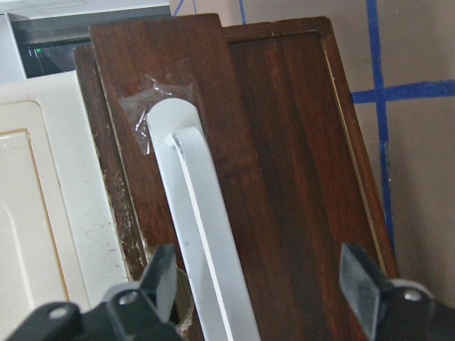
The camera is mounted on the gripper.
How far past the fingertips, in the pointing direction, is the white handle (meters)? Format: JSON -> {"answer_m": 0.011}
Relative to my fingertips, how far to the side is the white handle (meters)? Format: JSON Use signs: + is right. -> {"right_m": -0.036}
